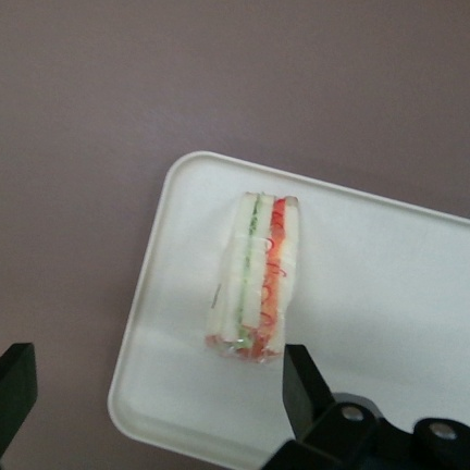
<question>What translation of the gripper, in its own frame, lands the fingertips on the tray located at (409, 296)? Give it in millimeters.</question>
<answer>It's 202 millimeters right, 53 millimeters down and 198 millimeters forward.</answer>
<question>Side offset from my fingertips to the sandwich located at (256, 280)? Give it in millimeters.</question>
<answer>About 57 millimeters right, I think.</answer>
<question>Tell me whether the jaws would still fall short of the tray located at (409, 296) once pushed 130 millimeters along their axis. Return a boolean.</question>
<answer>true</answer>
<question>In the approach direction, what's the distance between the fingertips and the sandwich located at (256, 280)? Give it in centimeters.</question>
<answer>13.9 centimeters from the fingertips.</answer>
